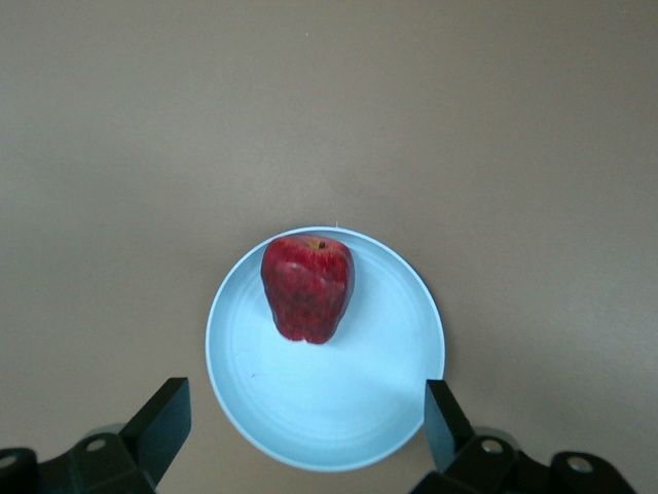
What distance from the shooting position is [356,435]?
33.4 cm

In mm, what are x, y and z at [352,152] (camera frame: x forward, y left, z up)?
(349, -17, 86)

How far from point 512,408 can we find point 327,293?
188 mm

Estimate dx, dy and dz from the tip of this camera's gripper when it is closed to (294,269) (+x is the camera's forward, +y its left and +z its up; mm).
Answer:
(109, 15, 50)

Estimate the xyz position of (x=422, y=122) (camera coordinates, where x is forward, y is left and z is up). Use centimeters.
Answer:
(33.9, -7.7, 11.0)

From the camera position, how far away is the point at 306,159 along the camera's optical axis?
0.355m

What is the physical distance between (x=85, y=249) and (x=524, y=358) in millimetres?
415

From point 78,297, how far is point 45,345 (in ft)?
0.199

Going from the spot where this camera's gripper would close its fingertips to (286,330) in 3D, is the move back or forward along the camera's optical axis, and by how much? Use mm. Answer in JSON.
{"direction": "forward", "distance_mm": 133}

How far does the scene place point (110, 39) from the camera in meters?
0.388

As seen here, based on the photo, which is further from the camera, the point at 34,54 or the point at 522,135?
the point at 34,54

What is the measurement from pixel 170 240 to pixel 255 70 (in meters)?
0.176

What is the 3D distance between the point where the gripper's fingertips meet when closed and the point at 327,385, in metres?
0.188

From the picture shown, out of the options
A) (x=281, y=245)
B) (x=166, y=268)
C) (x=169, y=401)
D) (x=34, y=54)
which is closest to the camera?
(x=169, y=401)

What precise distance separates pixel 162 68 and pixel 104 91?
0.065 m

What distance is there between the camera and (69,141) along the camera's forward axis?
0.394 m

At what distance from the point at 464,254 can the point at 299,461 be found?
0.221m

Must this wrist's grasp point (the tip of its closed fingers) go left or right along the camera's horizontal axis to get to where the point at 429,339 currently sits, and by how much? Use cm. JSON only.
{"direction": "right", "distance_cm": 8.8}

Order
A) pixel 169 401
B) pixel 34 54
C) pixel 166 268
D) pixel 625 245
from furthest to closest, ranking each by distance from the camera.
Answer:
pixel 34 54, pixel 166 268, pixel 625 245, pixel 169 401

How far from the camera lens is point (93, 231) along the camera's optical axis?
15.29 inches

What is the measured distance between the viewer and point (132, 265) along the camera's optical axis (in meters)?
0.381

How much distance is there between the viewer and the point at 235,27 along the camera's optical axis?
0.368 meters

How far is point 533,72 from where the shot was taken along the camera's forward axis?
0.326 m

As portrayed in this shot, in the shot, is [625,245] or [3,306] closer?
[625,245]

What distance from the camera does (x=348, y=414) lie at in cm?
34.0

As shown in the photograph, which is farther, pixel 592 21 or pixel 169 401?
pixel 592 21

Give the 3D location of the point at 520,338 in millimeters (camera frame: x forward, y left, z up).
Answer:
(325, -154, -71)
